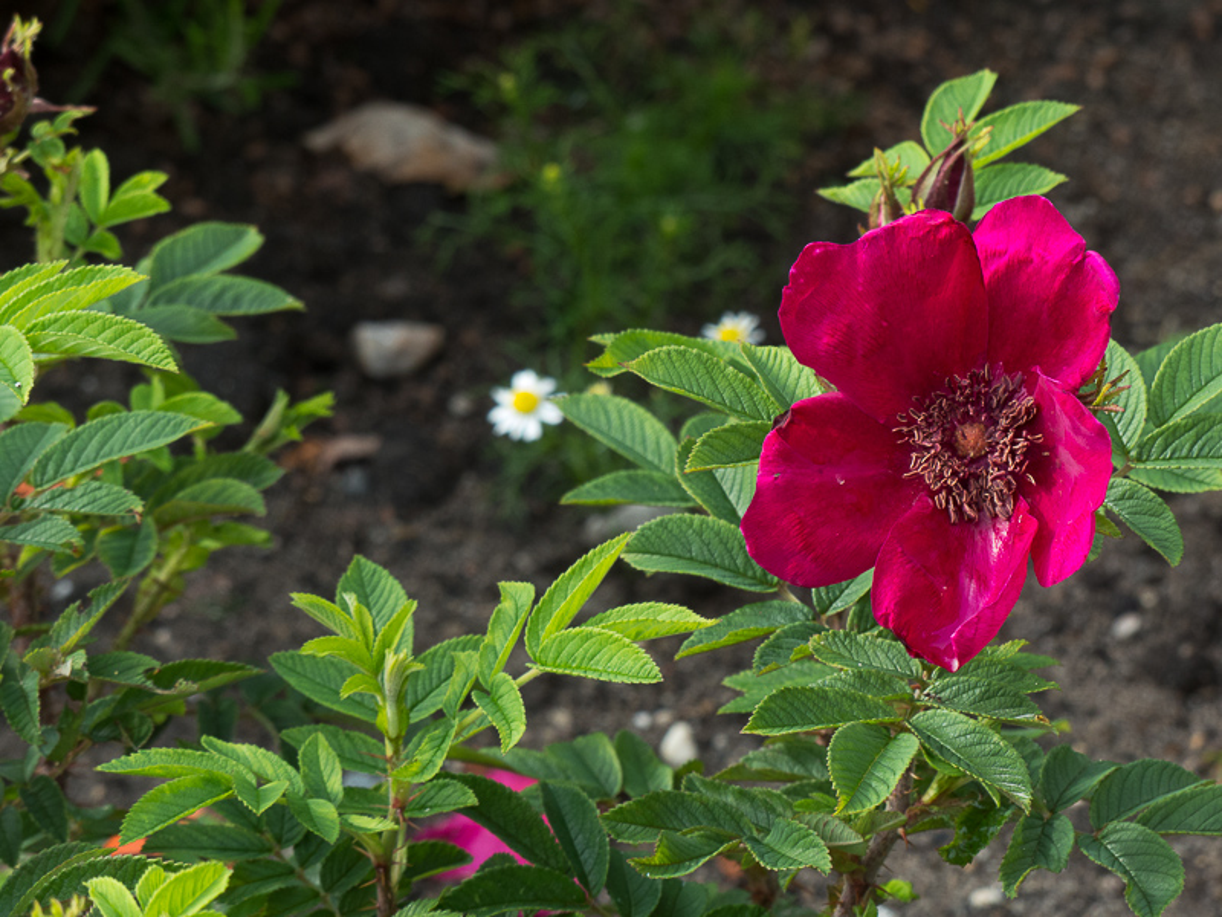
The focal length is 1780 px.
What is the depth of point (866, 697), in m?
0.321
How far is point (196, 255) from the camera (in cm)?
45.4
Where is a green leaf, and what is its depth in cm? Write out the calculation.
Position in the image: (109, 442)
Endpoints: (34, 468), (193, 417)
Apparent size = √((193 − 34)² + (468 − 417)²) = 167 px
True size ≈ 3.4 cm
Depth = focal length × true size ÷ apparent size = 1780 × 3.4 ÷ 167 = 36.2 cm
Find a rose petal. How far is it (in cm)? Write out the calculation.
Position in the image: (889, 311)
Endpoints: (793, 352), (979, 272)
Apparent size = √((979 − 793)² + (352 − 272)²) = 202 px
True size ≈ 3.6 cm
Depth = focal length × true size ÷ apparent size = 1780 × 3.6 ÷ 202 = 31.7 cm
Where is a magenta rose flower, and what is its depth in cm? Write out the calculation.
Position in the image: (940, 422)
Endpoints: (889, 624), (995, 207)
Apparent size = √((995 − 889)² + (624 − 207)²) = 430 px
True size ≈ 7.6 cm
Depth = focal length × true size ÷ apparent size = 1780 × 7.6 ÷ 430 = 31.5 cm
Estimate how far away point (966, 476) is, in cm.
32.2
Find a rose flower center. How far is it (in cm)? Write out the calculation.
Position in the image: (972, 443)
Endpoints: (958, 521), (986, 367)
Apparent size = √((986 − 958)² + (521 − 367)²) = 157 px
True size ≈ 2.8 cm
Depth = focal length × true size ÷ apparent size = 1780 × 2.8 ÷ 157 = 31.7 cm
